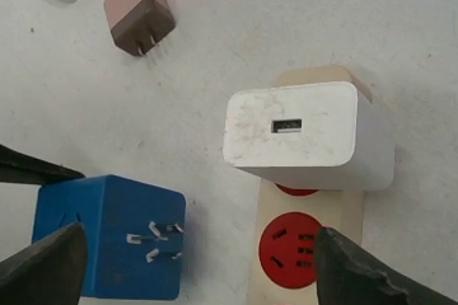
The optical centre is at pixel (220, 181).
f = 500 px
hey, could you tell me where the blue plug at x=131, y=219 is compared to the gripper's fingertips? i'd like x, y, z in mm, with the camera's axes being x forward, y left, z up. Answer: (101, 38, -2)
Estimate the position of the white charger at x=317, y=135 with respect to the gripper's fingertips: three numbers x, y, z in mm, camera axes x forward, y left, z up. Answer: (30, -41, 33)
